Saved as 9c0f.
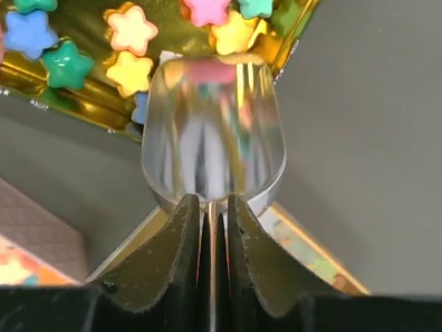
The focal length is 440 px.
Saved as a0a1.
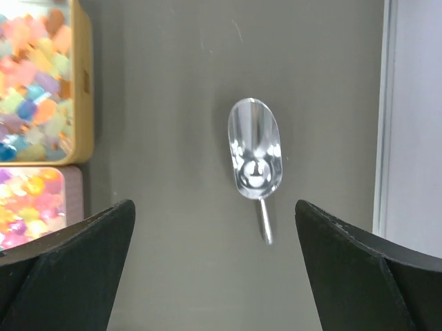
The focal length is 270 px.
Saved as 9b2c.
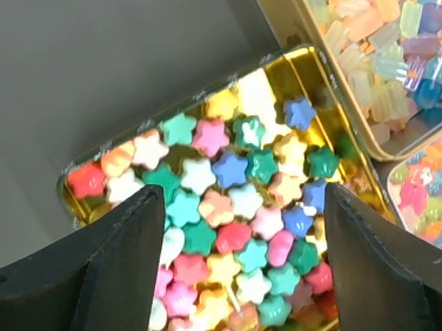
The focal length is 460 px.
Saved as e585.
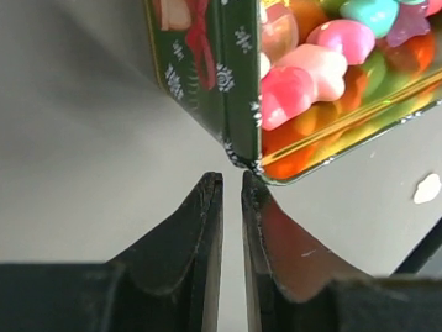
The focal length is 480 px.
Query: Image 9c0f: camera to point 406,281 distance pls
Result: Point 406,281 sits about 40.7 cm away.
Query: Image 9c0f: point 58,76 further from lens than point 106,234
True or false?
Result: False.
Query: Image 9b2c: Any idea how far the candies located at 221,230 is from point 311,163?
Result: ~7.7 cm
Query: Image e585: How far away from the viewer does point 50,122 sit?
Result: About 14.0 cm from the camera.
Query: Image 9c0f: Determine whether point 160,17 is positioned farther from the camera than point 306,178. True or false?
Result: False.
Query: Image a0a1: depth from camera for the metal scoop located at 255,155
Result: 32.3 cm or so.
